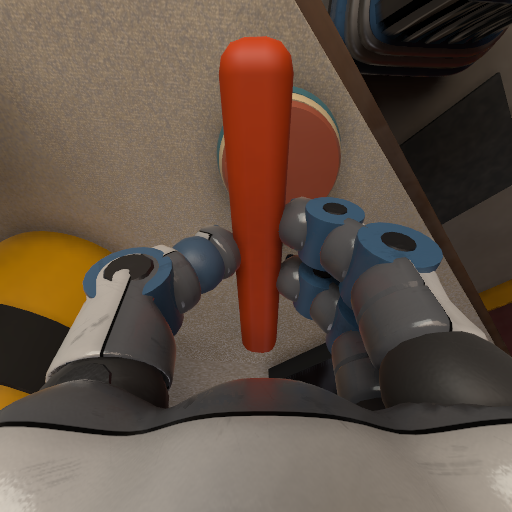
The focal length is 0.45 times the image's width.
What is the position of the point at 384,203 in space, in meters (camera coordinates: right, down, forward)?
(0.181, -0.074, 0.344)

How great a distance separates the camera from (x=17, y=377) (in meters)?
0.233

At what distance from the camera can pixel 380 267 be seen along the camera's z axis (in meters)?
0.065

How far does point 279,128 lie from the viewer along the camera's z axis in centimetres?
7.4

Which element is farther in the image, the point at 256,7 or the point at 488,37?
the point at 488,37

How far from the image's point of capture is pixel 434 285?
0.062m

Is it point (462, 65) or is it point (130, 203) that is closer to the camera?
point (130, 203)

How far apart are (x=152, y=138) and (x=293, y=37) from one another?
0.184 m

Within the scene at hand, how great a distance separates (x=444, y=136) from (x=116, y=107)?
46.37 inches

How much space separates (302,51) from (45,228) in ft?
1.371

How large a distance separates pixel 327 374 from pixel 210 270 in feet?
1.855

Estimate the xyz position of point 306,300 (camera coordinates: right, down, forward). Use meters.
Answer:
(0.022, 0.020, 0.107)

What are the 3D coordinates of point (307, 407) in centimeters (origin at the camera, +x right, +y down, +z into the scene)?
(0.7, 2.1, 3.4)

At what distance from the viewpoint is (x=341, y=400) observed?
0.128ft

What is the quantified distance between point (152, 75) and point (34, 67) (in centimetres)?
12.0

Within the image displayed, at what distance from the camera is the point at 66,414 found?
37 millimetres

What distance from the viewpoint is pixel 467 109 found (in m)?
0.908

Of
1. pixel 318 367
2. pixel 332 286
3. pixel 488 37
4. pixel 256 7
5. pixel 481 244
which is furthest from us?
pixel 481 244

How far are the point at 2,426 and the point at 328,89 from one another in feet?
1.069

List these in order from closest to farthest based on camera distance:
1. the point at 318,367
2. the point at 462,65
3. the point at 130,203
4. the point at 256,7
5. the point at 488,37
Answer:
the point at 256,7 < the point at 130,203 < the point at 318,367 < the point at 488,37 < the point at 462,65

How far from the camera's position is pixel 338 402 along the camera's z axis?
38mm

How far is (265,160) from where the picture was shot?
7.8 centimetres

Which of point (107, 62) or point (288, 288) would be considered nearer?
point (288, 288)
